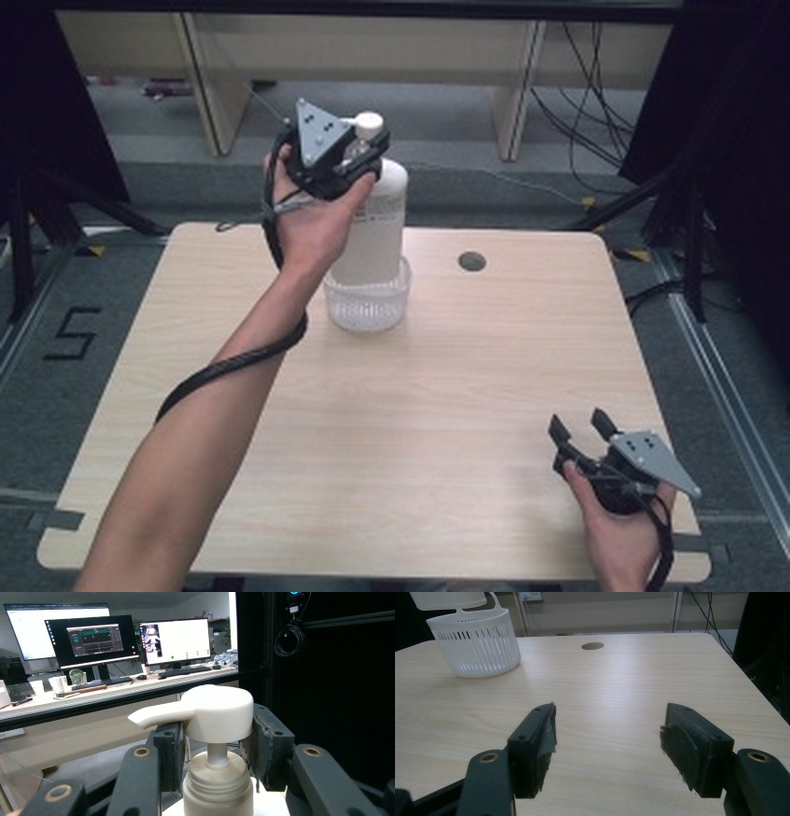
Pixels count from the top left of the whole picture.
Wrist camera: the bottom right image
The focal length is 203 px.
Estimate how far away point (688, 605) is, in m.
1.41
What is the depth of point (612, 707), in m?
0.25
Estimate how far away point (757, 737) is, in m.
0.19
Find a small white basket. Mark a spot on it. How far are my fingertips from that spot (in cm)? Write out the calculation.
Where the fingertips would meet: at (608, 715), depth ≈ 11.2 cm
Small white basket: at (474, 643), depth ≈ 31.3 cm
Ahead = object depth - fingertip depth = 31.3 - 11.2 = 20.1 cm
Right of the fingertips ≈ -19.1 cm
Down from the fingertips ≈ -10.0 cm
Distance = sqrt(ahead^2 + right^2 + down^2) = sqrt(20.1^2 + (-19.1)^2 + (-10.0)^2) = 29.5 cm
